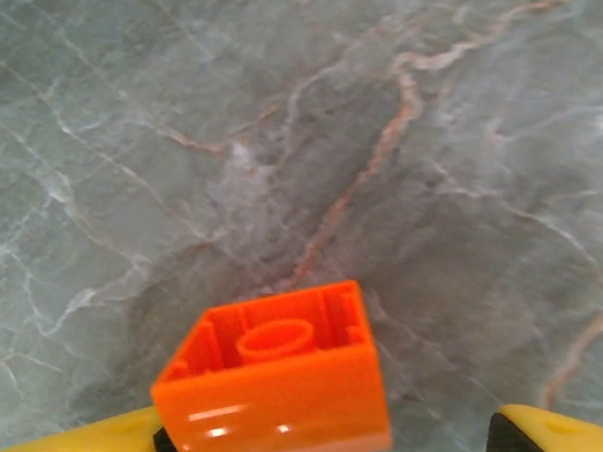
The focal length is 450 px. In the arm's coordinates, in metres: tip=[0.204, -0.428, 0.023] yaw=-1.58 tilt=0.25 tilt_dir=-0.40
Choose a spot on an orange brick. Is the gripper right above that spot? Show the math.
Orange brick: pixel (276, 382)
Going straight down, the gripper lands at: (340, 412)
Offset right in the picture ≈ -0.010 m
Offset up in the picture ≈ 0.024 m
Picture right, in the arm's axes = (cos(yaw), sin(yaw)) = (cos(-1.58), sin(-1.58)) = (-0.009, -1.000)
Picture up, in the arm's axes = (-sin(yaw), cos(yaw)) = (1.000, -0.009)
Move = offset right × picture right + offset up × picture up = -0.010 × (-0.009, -1.000) + 0.024 × (1.000, -0.009) = (0.024, 0.010) m
New position = tip + move = (0.204, -0.428) + (0.024, 0.010) = (0.228, -0.418) m
Length of the move = √(0.024² + 0.010²) = 0.026 m
Lined up (within 0.02 m)? 0.026 ≥ 0.02, so no
